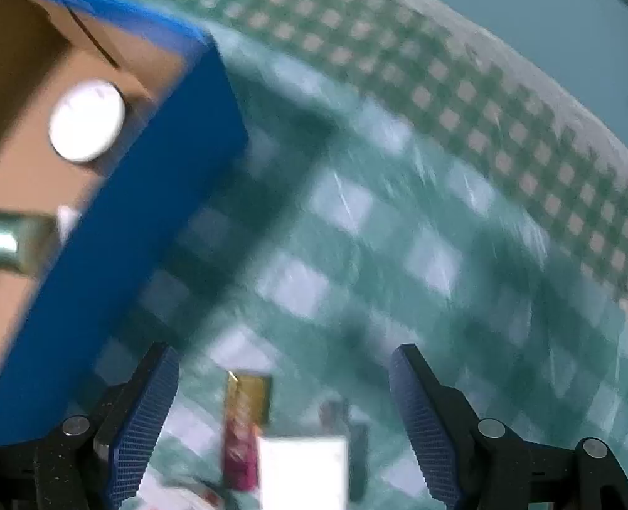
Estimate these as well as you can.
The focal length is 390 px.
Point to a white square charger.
303,480
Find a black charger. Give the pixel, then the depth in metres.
I can't spot any black charger.
